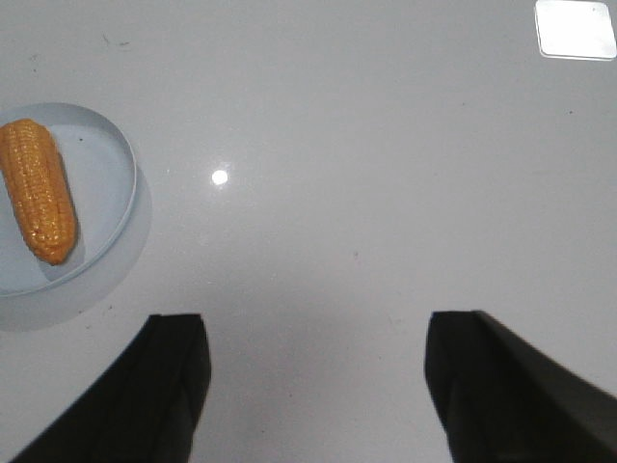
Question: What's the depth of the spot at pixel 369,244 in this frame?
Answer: about 39.9 cm

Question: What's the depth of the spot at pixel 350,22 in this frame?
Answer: about 51.0 cm

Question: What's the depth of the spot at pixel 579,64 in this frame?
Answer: about 47.9 cm

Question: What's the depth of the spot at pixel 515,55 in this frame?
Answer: about 48.5 cm

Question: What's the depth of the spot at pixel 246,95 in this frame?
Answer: about 47.0 cm

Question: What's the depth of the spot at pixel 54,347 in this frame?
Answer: about 36.6 cm

